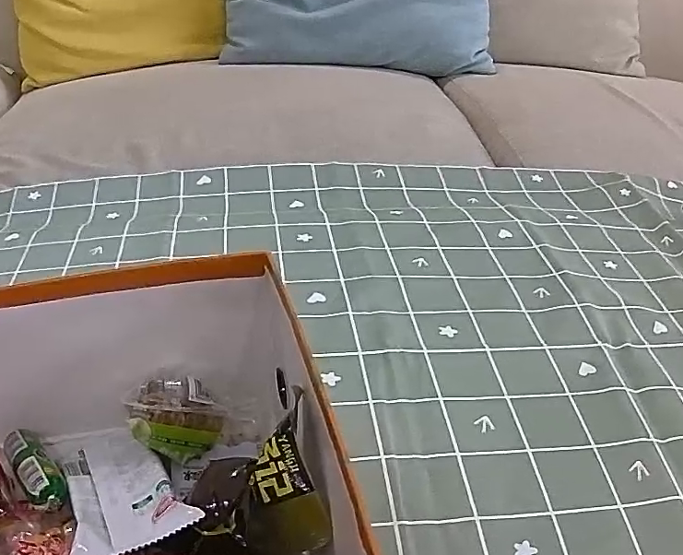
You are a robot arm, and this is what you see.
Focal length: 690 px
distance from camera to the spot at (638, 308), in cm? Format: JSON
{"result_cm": 55.4}
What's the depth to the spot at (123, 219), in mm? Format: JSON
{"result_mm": 652}
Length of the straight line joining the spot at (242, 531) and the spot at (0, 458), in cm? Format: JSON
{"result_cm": 17.5}
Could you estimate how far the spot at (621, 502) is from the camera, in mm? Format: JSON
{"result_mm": 377}
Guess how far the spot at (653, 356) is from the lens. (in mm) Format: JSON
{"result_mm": 503}
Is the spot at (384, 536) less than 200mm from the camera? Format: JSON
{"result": false}
